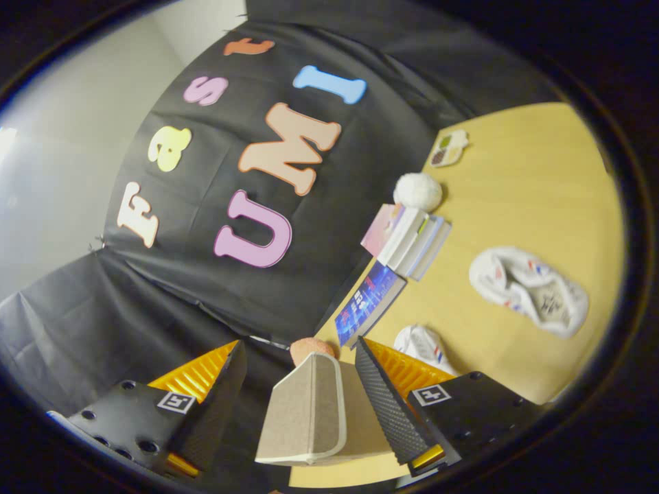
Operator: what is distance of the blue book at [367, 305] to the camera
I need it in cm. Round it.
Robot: about 60 centimeters
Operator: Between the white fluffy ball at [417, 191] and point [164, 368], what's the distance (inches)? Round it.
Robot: about 44 inches
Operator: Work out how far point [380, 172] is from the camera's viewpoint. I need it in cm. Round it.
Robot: about 83 centimeters
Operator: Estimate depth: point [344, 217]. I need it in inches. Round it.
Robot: about 35 inches
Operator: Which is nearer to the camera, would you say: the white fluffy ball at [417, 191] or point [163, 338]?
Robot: the white fluffy ball at [417, 191]
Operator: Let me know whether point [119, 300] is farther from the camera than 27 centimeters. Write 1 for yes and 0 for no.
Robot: 1
